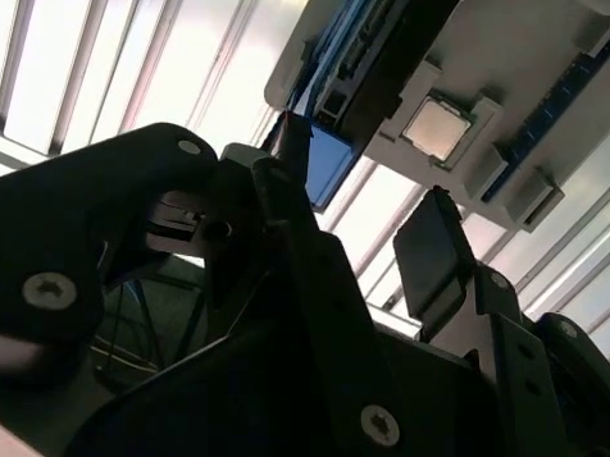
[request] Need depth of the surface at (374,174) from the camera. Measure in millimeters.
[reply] The depth is 357 millimeters.
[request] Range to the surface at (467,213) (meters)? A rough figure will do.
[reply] It's 0.37 meters away.
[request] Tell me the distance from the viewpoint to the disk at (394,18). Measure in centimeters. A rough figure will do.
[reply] About 15 centimeters from the camera.
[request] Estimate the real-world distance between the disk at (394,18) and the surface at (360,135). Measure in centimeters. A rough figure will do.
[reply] Looks like 4 centimeters.
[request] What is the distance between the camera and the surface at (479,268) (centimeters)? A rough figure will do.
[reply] 12 centimeters, roughly.
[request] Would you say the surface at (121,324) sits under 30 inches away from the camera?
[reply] Nope.
